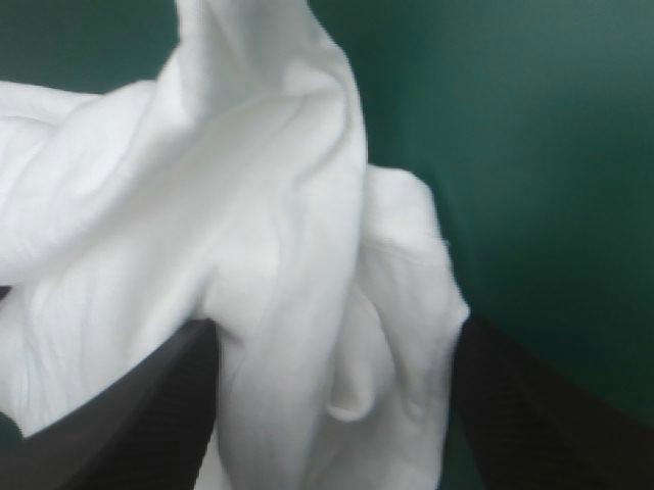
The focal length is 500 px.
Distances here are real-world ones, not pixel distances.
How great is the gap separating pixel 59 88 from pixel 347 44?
0.109 m

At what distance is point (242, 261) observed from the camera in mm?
115

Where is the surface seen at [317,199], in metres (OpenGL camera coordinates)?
(-0.002, 0.005, -0.111)

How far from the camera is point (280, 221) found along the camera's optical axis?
0.114 metres

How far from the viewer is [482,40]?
0.105 metres

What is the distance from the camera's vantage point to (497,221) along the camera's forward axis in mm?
110

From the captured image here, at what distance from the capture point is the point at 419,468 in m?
0.125

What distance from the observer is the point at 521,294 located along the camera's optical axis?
0.363 ft

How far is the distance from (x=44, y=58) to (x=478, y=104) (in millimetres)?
147

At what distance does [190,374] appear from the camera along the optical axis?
0.101 metres

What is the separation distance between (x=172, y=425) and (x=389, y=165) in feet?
0.237

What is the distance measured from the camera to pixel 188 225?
12.0 cm

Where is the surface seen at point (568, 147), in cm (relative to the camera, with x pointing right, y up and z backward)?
(4.8, 1.5, -10.1)

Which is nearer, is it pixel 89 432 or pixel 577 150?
pixel 89 432

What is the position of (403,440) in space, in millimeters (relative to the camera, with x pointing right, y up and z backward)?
(19, -53, -124)

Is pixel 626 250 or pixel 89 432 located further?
pixel 626 250

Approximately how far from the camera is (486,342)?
102mm

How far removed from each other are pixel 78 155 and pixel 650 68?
0.128m

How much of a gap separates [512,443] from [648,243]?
46 millimetres

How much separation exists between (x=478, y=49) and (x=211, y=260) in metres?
0.075
